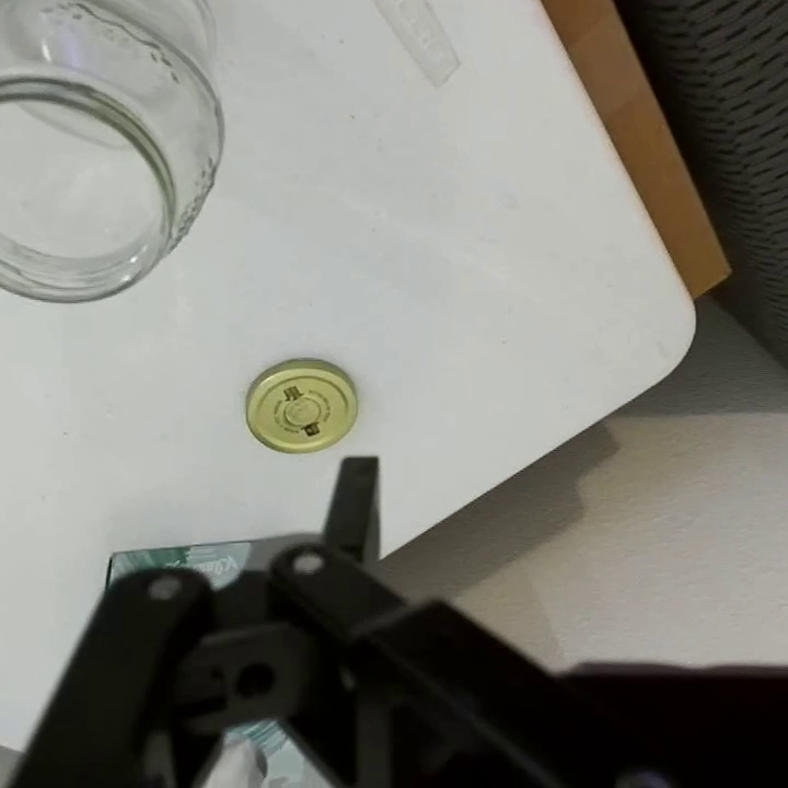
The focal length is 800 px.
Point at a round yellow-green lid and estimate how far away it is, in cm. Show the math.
Pixel: (302, 401)
Edges: (247, 406), (357, 406)
Apparent span = 357 - 247 = 110 px
Physical span ~ 6.4 cm
Distance = focal length * physical span / apparent span = 800 * 6.4 / 110 = 46.5 cm
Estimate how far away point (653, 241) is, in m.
0.48
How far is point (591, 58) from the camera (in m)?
0.44
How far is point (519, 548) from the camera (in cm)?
81.4
